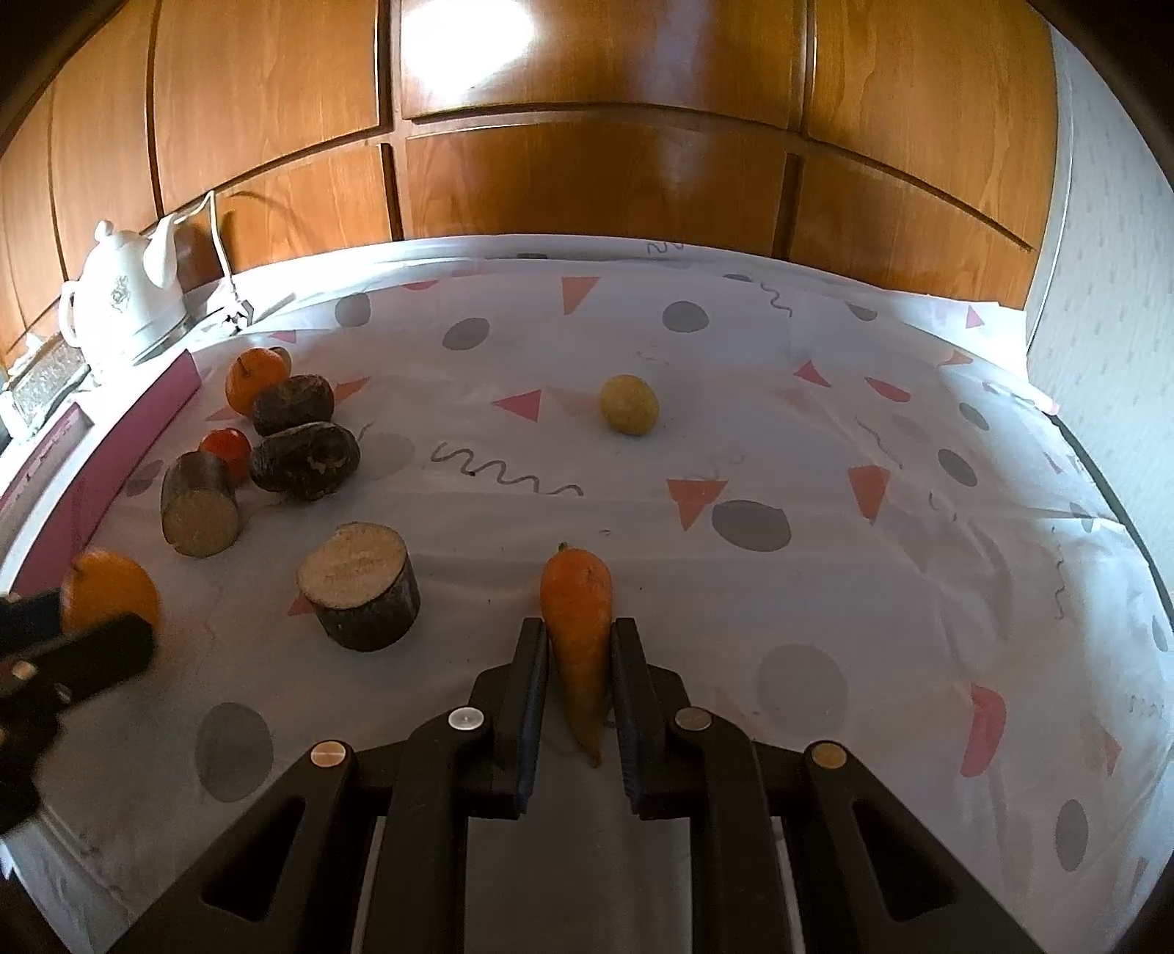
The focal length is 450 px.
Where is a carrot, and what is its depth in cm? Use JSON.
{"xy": [577, 581], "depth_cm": 12.4}
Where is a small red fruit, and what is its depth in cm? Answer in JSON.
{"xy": [230, 445], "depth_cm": 16.0}
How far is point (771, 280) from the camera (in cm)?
35.5
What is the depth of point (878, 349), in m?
0.26
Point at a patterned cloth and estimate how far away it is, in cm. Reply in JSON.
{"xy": [853, 531], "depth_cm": 15.8}
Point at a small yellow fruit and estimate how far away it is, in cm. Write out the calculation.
Location: (629, 405)
Opposite edges: (599, 405), (658, 405)
Apparent size = 658 − 599 = 59 px
True size ≈ 2.6 cm
Distance = focal length × true size / apparent size = 450 × 2.6 / 59 = 19.8 cm
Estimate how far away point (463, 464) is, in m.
0.18
